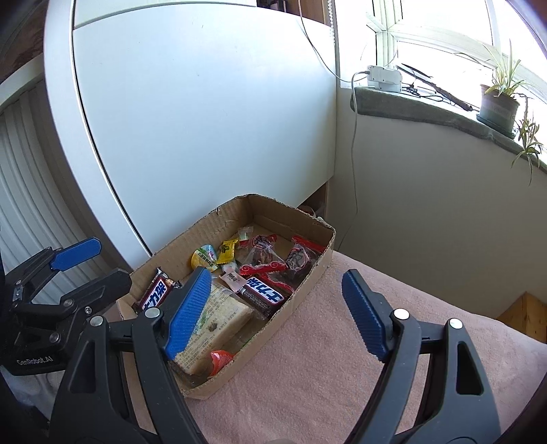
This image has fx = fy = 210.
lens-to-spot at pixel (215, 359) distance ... 15 cm.
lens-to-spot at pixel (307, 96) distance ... 45 cm.
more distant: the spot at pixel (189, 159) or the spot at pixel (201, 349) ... The spot at pixel (189, 159).
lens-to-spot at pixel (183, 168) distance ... 29 cm.
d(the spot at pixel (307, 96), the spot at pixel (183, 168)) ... 35 cm.
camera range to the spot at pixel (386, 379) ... 4 cm.
